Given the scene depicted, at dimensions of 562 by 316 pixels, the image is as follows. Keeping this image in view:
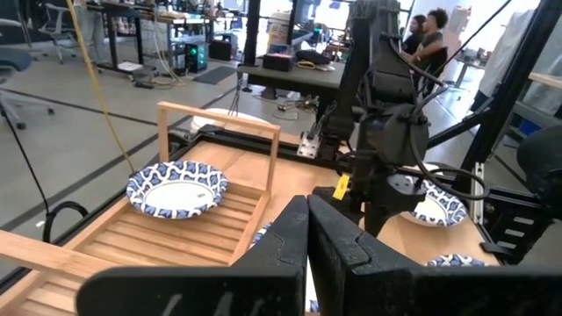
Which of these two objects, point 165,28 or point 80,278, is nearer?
point 80,278

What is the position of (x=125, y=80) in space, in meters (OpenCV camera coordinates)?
(-2.112, -1.079, 3.765)

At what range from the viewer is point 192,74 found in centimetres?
446.1

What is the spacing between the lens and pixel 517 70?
1.956ft

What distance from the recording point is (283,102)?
3634mm

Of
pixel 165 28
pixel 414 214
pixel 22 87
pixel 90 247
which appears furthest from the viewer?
pixel 165 28

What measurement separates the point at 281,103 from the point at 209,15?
235.8 cm

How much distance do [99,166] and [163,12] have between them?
113.94 inches

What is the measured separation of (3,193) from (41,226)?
0.437 metres

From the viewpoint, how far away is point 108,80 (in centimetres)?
367.4

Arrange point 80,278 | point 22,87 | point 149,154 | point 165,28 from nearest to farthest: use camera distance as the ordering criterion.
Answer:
point 80,278
point 149,154
point 22,87
point 165,28

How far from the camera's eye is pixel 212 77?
4.442 metres

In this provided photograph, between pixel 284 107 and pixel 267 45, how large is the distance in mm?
2256

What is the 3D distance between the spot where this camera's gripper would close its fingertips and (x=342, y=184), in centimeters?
32.0

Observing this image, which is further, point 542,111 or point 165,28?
point 165,28

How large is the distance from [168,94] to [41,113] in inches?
50.14

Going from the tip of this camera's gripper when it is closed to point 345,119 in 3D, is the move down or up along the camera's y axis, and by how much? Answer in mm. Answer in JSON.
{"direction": "up", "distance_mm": 123}

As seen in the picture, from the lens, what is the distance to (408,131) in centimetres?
34.5

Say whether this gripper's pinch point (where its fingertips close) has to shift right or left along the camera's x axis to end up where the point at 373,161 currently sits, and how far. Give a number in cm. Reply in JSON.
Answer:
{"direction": "right", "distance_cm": 11.7}

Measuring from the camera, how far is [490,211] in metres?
0.724

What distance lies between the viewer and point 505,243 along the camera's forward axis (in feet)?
2.424

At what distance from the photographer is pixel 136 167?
211.5cm

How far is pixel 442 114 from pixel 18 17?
5299 millimetres

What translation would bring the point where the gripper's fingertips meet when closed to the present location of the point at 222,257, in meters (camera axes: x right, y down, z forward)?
(-0.107, 0.134, 0.342)

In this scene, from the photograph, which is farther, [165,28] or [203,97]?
[165,28]

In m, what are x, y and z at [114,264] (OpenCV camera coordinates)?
(-0.137, 0.084, 0.228)

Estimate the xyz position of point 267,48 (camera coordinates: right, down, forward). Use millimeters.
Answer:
(-69, -486, 1227)
